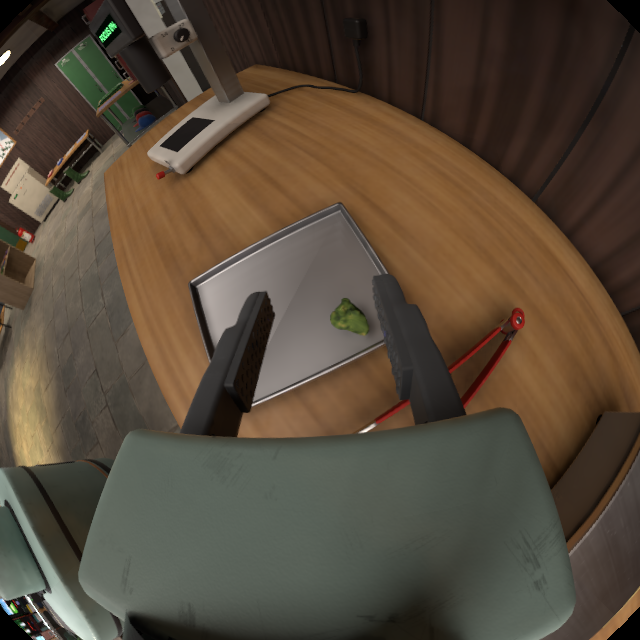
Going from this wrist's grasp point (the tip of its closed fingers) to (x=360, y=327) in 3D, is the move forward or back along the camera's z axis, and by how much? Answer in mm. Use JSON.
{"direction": "forward", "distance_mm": 92}

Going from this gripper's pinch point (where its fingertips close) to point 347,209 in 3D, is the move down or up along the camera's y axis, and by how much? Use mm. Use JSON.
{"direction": "up", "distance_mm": 111}

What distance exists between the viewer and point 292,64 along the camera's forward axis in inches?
15.65

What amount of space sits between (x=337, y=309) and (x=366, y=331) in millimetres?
34

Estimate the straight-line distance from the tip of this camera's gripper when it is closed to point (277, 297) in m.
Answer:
0.136

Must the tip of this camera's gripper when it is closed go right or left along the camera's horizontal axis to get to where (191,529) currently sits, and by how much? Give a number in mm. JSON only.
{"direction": "left", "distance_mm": 21}

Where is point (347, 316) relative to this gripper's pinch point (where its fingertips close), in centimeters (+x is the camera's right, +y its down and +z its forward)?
(2.3, 1.4, 9.0)

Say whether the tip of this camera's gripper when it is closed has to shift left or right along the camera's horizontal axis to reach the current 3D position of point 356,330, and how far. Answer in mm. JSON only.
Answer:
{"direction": "right", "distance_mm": 32}

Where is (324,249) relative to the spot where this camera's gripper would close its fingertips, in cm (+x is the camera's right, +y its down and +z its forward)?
(0.4, -5.8, 13.3)

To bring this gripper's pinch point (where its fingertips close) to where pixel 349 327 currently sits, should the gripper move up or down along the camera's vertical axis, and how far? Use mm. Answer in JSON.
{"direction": "down", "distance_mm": 24}

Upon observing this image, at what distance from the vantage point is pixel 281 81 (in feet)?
1.327

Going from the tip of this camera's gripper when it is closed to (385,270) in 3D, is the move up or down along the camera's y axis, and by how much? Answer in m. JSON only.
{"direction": "up", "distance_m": 0.030}

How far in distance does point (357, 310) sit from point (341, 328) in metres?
0.021

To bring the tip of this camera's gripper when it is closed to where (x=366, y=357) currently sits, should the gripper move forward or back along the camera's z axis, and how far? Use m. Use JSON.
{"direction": "forward", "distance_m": 0.103}

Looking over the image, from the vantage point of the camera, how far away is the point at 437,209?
263 millimetres

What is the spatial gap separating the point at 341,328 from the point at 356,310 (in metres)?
0.021

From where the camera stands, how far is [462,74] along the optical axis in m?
0.186

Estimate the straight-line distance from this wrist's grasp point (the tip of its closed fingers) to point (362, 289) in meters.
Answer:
0.124

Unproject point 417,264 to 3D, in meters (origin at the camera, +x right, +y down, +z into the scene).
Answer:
(0.101, -0.057, 0.251)

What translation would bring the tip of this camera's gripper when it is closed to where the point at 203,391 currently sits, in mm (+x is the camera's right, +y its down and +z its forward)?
(-38, 40, -59)
